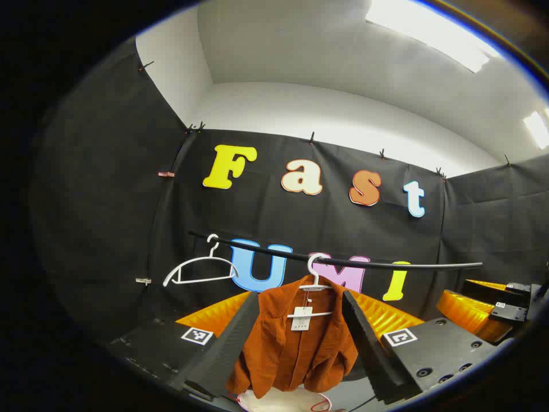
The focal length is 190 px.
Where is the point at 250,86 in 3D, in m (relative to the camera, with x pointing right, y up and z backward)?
(-0.432, 1.970, -2.133)

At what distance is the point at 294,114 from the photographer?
6.246 feet

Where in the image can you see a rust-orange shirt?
(293, 348)

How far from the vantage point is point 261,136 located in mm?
1175

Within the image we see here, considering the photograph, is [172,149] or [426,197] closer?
[426,197]

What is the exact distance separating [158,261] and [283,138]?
1180 millimetres

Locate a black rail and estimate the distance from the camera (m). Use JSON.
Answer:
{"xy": [337, 261], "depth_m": 0.376}

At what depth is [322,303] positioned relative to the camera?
38.8 cm

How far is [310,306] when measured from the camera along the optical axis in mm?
381

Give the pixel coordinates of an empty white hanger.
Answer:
(200,272)

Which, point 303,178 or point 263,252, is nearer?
point 263,252

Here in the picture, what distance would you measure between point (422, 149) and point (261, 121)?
186.5cm

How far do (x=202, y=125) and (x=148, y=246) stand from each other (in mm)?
1090

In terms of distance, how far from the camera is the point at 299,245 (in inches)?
35.62

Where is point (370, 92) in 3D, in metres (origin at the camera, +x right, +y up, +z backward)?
(1.114, 1.622, -1.618)

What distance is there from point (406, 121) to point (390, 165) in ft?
4.040

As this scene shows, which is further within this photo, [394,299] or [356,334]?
[394,299]

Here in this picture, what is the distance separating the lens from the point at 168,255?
91.2 cm

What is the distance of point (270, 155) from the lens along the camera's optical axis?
1098mm

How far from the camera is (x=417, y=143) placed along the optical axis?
1.425 m
